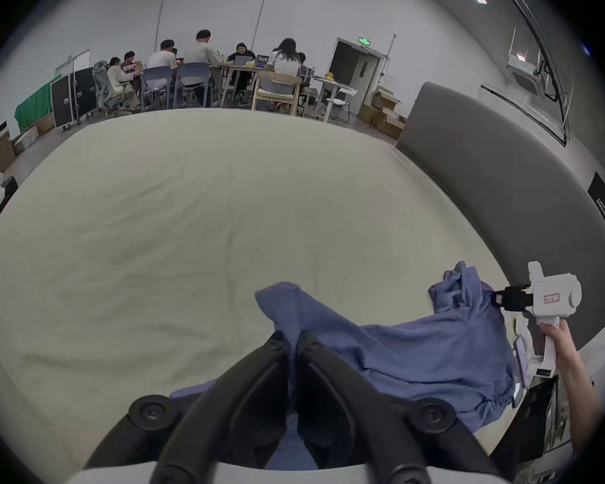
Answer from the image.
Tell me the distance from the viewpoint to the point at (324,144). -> 71.3 centimeters
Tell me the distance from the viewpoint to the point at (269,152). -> 54.4 centimeters
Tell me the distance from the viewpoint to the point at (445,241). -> 48.4 centimeters
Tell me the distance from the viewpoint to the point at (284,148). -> 59.4 centimeters
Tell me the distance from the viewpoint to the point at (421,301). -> 31.4 centimeters
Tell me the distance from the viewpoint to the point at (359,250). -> 35.8 centimeters
